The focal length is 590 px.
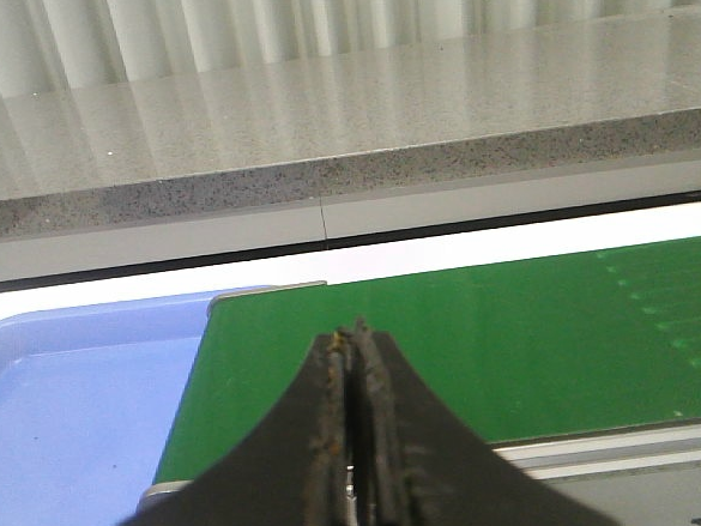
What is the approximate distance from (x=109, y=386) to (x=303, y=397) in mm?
379

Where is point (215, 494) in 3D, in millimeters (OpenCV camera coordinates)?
(-15, 25, 66)

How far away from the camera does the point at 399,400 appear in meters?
0.088

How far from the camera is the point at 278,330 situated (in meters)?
0.345

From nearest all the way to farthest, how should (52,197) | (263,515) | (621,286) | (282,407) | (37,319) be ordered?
1. (263,515)
2. (282,407)
3. (621,286)
4. (37,319)
5. (52,197)

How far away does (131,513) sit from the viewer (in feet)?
1.079

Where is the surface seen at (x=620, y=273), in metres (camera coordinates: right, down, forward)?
(0.159, 0.006, 0.351)

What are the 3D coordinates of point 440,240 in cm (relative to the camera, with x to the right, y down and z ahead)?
(8.6, -2.2, 56.0)

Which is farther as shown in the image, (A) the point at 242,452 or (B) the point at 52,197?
(B) the point at 52,197

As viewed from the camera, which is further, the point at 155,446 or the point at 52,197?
the point at 52,197

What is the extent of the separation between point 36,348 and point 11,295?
12.9 cm

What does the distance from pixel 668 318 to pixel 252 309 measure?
23.3 cm

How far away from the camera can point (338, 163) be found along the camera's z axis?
54.1cm

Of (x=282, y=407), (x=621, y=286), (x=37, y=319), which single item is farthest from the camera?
(x=37, y=319)

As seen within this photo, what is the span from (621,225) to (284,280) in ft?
1.014

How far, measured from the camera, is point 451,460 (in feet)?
0.241

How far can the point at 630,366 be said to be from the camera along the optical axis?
0.281 m

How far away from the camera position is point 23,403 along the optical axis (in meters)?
0.424

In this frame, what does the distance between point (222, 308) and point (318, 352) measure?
10.80 inches

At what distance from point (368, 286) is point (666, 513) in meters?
0.193

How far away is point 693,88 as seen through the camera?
574 millimetres

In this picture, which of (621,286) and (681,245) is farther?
(681,245)

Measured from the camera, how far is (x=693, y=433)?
247 mm
